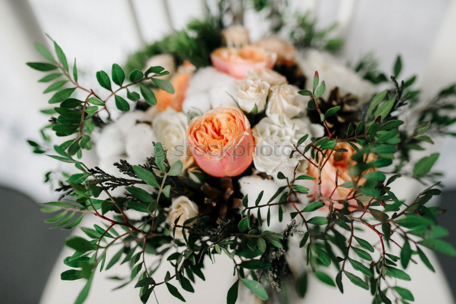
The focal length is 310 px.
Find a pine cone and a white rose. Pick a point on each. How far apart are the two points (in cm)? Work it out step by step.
Pine cone: pixel (341, 115), depth ≈ 30.5 cm
White rose: pixel (282, 144), depth ≈ 25.4 cm
Gap in the image plane ≈ 7.5 cm
Depth gap = 30.5 - 25.4 = 5.1 cm
Straight-line distance = √(gap in the image plane² + depth gap²) = √(7.5² + 5.1²) = 9.1 cm
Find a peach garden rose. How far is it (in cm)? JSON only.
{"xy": [221, 141], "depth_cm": 24.7}
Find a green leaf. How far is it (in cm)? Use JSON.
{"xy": [61, 56], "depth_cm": 26.3}
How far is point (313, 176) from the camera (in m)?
0.268
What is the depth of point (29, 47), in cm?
32.2
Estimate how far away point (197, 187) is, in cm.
28.4
